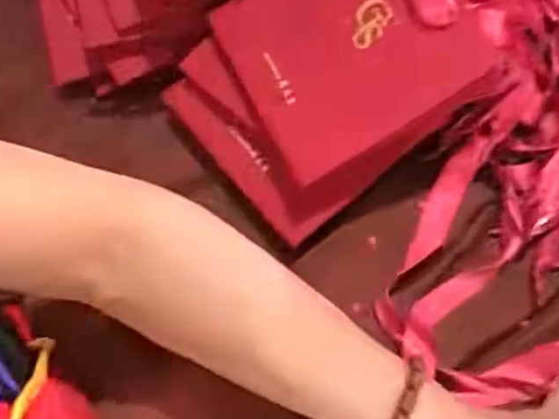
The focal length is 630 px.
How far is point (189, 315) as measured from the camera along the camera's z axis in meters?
0.30

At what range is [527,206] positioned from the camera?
397 mm

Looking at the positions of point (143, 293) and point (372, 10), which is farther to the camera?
point (372, 10)

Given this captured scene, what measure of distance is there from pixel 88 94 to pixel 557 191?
0.33 metres

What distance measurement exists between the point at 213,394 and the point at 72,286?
13.0 centimetres

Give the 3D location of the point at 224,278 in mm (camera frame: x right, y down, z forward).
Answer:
(-24, 31, 289)

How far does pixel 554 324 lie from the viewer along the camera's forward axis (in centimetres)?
38.9

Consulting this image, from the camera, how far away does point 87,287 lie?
0.29 metres

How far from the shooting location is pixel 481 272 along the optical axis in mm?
390

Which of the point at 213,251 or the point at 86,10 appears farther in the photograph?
the point at 86,10

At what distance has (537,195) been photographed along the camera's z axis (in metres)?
0.39

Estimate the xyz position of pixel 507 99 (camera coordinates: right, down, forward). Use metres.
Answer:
(0.149, -0.072, 0.395)

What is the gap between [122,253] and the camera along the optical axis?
0.936 feet

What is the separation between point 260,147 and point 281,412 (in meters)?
0.17

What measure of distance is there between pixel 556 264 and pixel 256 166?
8.06 inches

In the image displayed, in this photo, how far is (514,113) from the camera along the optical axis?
15.78 inches

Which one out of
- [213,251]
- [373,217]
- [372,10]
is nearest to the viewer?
[213,251]

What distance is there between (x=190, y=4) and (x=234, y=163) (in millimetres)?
108

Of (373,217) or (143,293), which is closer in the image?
(143,293)

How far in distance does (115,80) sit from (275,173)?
0.471ft

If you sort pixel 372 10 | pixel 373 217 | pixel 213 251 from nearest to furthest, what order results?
pixel 213 251, pixel 372 10, pixel 373 217

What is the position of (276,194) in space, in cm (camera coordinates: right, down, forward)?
(-0.1, -1.0, 40.1)

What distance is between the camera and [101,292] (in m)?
0.30
